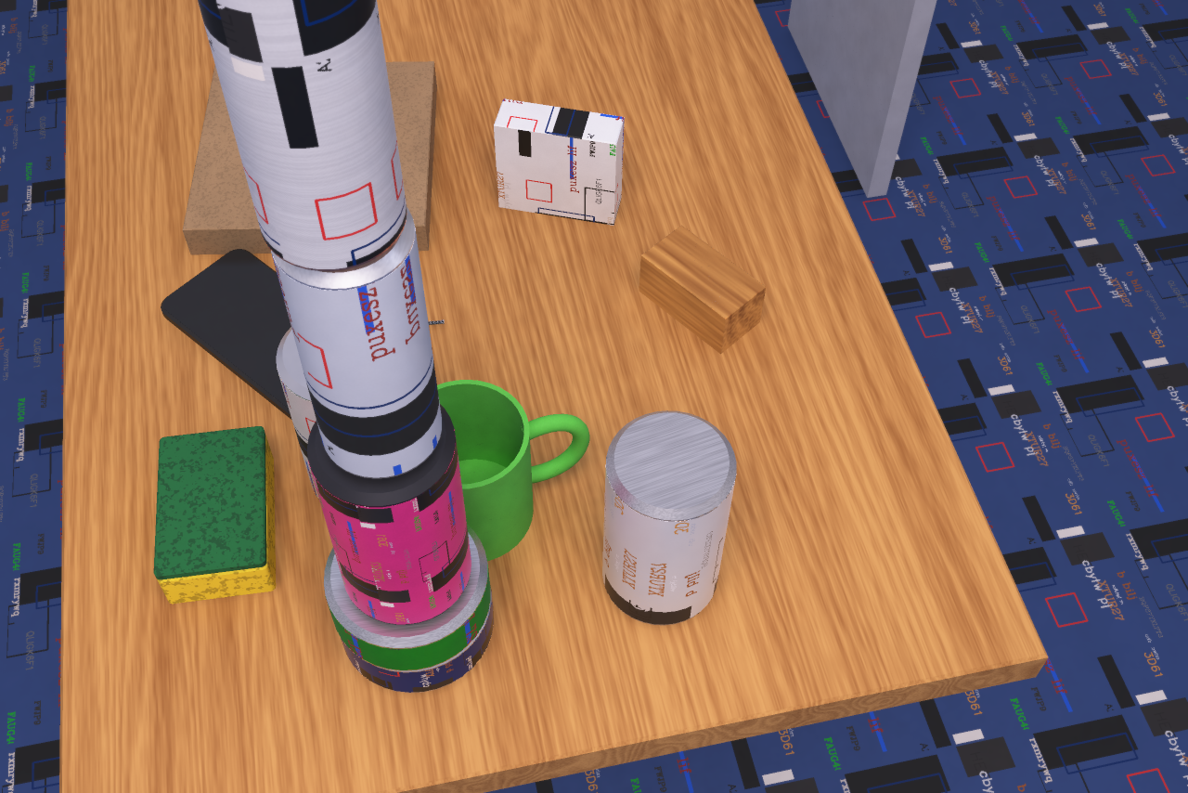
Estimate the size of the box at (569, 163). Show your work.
Physical size: about 8.6 cm
Edges: (495, 152), (622, 171)
Apparent size = sqrt((622 - 495)^2 + (171 - 152)^2) = 128 px
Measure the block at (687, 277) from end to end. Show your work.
Physical size: about 8.3 cm
Edges: (650, 249), (752, 327)
Apparent size = sqrt((752 - 650)^2 + (327 - 249)^2) = 128 px
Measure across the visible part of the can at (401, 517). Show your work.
Physical size: about 6.3 cm
Edges: (328, 527), (464, 509)
Apparent size = sqrt((464 - 328)^2 + (527 - 509)^2) = 137 px
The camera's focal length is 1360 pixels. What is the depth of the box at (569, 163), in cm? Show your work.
Distance from the camera = focal length * physical size / apparent size = 1360 * 8.6 / 128 = 91.4 cm
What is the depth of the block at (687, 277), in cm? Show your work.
Distance from the camera = focal length * physical size / apparent size = 1360 * 8.3 / 128 = 88.2 cm
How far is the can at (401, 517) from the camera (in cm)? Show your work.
Distance from the camera = focal length * physical size / apparent size = 1360 * 6.3 / 137 = 62.5 cm
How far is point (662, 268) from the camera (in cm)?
87.2
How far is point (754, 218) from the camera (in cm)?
94.9
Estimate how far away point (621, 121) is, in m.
0.893
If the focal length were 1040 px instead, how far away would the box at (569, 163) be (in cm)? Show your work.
Distance from the camera = focal length * physical size / apparent size = 1040 * 8.6 / 128 = 69.9 cm
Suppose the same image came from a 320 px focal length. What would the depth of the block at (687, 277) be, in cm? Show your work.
Distance from the camera = focal length * physical size / apparent size = 320 * 8.3 / 128 = 20.8 cm
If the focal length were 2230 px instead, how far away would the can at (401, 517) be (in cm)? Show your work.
Distance from the camera = focal length * physical size / apparent size = 2230 * 6.3 / 137 = 102.5 cm
